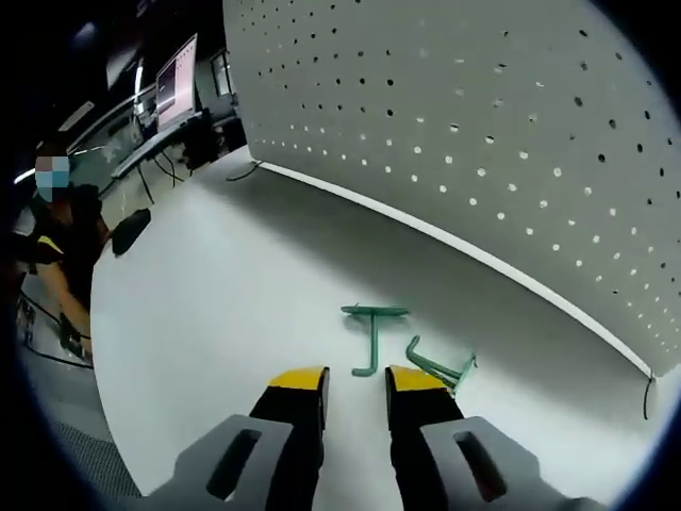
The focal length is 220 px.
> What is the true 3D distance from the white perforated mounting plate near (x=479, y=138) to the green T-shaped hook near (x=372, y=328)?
It's about 0.146 m.
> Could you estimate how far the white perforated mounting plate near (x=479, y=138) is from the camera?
Estimated at 0.116 m.
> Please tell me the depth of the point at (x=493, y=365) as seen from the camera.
It's 0.118 m away.
